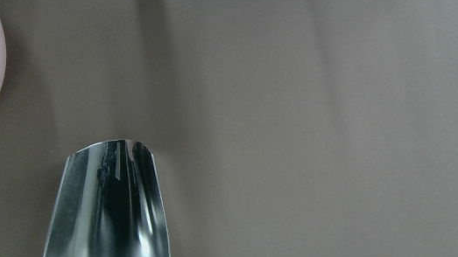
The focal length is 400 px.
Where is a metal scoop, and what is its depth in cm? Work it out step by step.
Location: (104, 244)
Edge pixels: (48, 231), (167, 231)
Span in the image = 167 − 48 = 119 px
Physical span ≈ 9.1 cm
Distance from the camera = focal length × physical span ÷ span in the image = 400 × 9.1 ÷ 119 = 30.6 cm
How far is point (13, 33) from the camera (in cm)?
35.1
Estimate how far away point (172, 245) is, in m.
0.35
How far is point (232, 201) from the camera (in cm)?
35.1
